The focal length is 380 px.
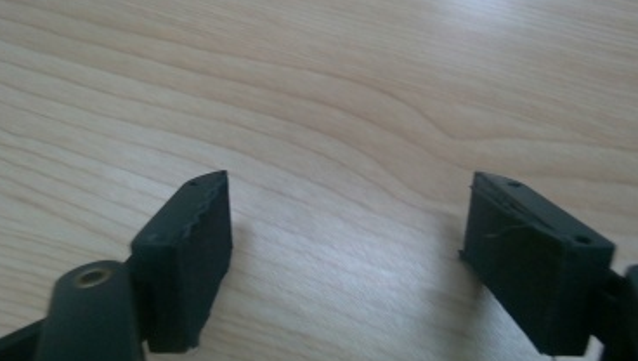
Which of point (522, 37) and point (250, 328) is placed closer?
point (250, 328)

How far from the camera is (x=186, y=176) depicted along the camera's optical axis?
0.118 meters

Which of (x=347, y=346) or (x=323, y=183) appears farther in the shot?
(x=323, y=183)

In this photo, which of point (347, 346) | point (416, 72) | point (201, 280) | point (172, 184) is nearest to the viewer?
point (201, 280)

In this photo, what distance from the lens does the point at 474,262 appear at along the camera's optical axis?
10.1cm

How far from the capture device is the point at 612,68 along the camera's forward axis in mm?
140

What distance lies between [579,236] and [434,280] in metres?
0.045

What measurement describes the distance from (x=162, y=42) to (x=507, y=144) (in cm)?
13.3

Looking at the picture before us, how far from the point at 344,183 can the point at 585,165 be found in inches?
3.06

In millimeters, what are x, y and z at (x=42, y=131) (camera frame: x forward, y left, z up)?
(127, 94, 17)

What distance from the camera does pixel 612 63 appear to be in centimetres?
14.2

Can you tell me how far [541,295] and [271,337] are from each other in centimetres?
6.2

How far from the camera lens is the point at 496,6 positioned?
15.7 cm

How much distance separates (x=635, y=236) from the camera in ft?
0.358

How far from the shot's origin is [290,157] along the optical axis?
0.399 feet

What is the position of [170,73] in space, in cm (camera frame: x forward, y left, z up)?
(13.9, 5.5, 4.0)

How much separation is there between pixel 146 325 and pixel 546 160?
0.122m

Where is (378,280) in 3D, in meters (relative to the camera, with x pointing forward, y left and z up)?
(0.103, -0.016, -0.027)

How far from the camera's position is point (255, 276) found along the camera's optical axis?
10.4 cm

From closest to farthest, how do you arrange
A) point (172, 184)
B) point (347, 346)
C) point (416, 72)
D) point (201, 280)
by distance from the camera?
1. point (201, 280)
2. point (347, 346)
3. point (172, 184)
4. point (416, 72)

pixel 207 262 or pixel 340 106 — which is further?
pixel 340 106

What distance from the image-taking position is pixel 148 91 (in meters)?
0.135

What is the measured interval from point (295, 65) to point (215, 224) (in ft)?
0.266
